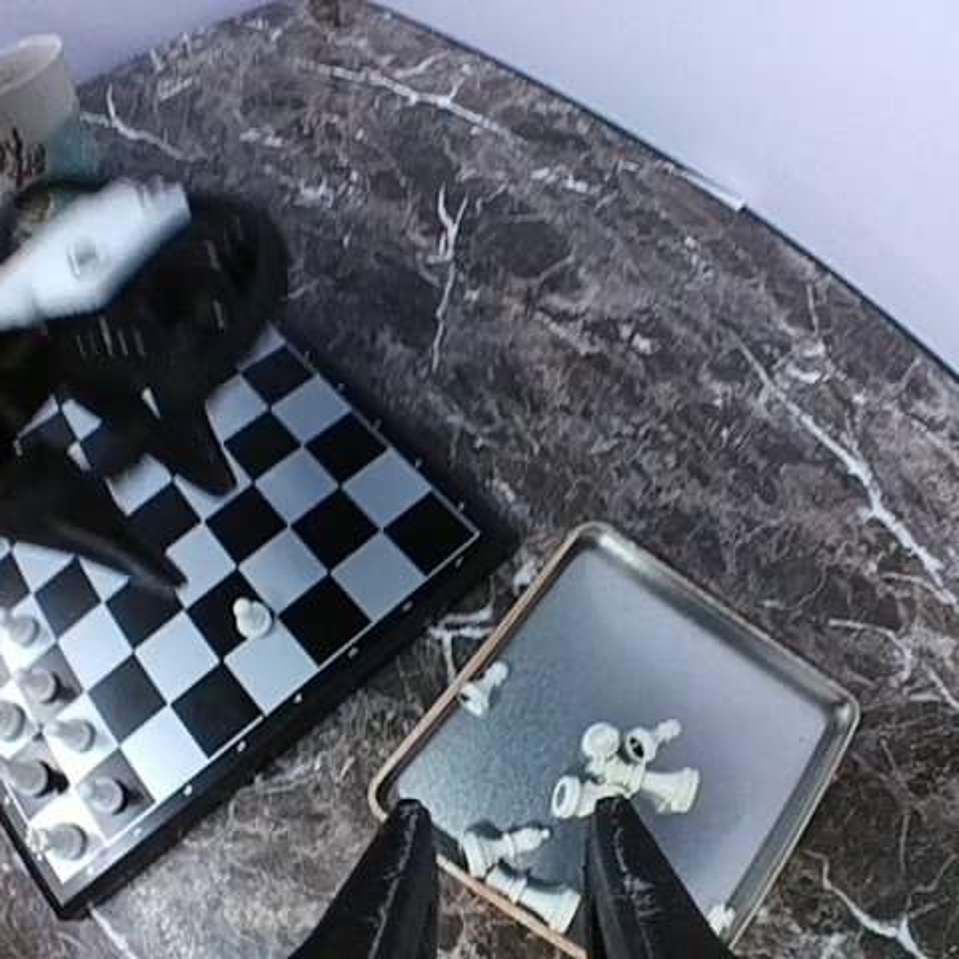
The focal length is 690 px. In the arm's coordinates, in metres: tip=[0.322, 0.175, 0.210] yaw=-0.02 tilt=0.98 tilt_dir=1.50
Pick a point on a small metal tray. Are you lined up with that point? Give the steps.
Small metal tray: pixel (614, 640)
Spot straight below the gripper: (478, 841)
Gap right in the picture: about 0.062 m
Gap up in the picture: about 0.092 m
Picture right, in the arm's axes = (cos(yaw), sin(yaw)) = (cos(-0.02), sin(-0.02)) = (1.000, -0.020)
Picture up, in the arm's axes = (-sin(yaw), cos(yaw)) = (0.020, 1.000)
Move = gap right * picture right + gap up * picture up = 0.062 * (1.000, -0.020) + 0.092 * (0.020, 1.000) = (0.064, 0.091) m
Target = tip + move = (0.322, 0.175) + (0.064, 0.091) = (0.386, 0.266) m
Distance to move = sqrt(0.064^2 + 0.091^2) = 0.111 m
Lined up (within 0.02 m)? 0.111 >= 0.02, so no
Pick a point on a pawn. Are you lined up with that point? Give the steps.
Pawn: pixel (556, 904)
Spot straight below the gripper: (478, 841)
Gap right in the picture: about 0.033 m
Gap up in the picture: about -0.027 m
Picture right, in the arm's axes = (cos(yaw), sin(yaw)) = (cos(-0.02), sin(-0.02)) = (1.000, -0.020)
Picture up, in the arm's axes = (-sin(yaw), cos(yaw)) = (0.020, 1.000)
Move = gap right * picture right + gap up * picture up = 0.033 * (1.000, -0.020) + (-0.027) * (0.020, 1.000) = (0.032, -0.028) m
Target = tip + move = (0.322, 0.175) + (0.032, -0.028) = (0.354, 0.147) m
Distance to move = sqrt(0.032^2 + (-0.028)^2) = 0.043 m
Lined up (within 0.02 m)? 0.043 >= 0.02, so no
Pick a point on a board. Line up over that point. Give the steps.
Board: pixel (338, 530)
Spot straight below the gripper: (478, 841)
Gap right in the picture: about -0.068 m
Gap up in the picture: about 0.137 m
Picture right, in the arm's axes = (cos(yaw), sin(yaw)) = (cos(-0.02), sin(-0.02)) = (1.000, -0.020)
Picture up, in the arm's axes = (-sin(yaw), cos(yaw)) = (0.020, 1.000)
Move = gap right * picture right + gap up * picture up = -0.068 * (1.000, -0.020) + 0.137 * (0.020, 1.000) = (-0.065, 0.138) m
Target = tip + move = (0.322, 0.175) + (-0.065, 0.138) = (0.257, 0.313) m
Distance to move = sqrt((-0.065)^2 + 0.138^2) = 0.153 m
Lined up before the move (within 0.02 m)? 0.153 >= 0.02, so no
